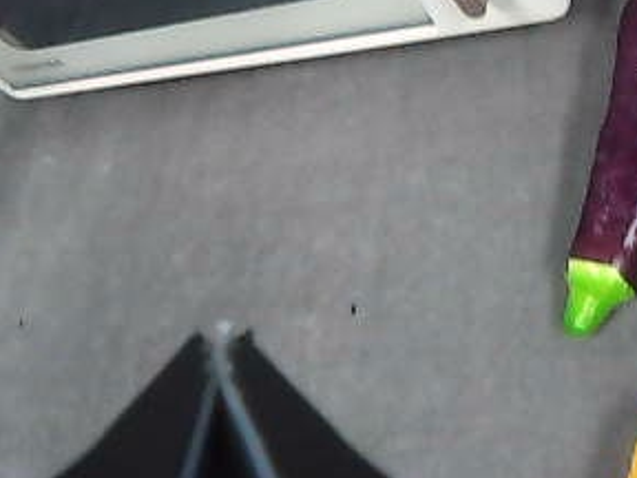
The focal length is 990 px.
**Question:** Can you tell me whether the point at 56,206 or the point at 538,211 is closer to the camera?
**Answer:** the point at 538,211

**Question:** From the camera, how far is the point at 556,29?
**Answer:** 50.2 centimetres

**Question:** Which is further into the scene, the point at 131,91 or the point at 288,350?
**Answer:** the point at 131,91

**Question:** Give me the depth of the point at 116,29.
**Answer:** 55.2 centimetres

**Question:** How long would a straight line from the point at 56,206 to the point at 116,29 be?
**Answer:** 12.5 centimetres

**Question:** Does the point at 509,131 sit beyond the 80 centimetres mark from the camera?
**Answer:** no

**Question:** Any idea how far the point at 131,91 is from the point at 556,29?
**Answer:** 26.7 centimetres

**Question:** Not the pixel distance, the real one: how far is the point at 538,211 from the point at 288,350?
**Answer:** 13.6 centimetres

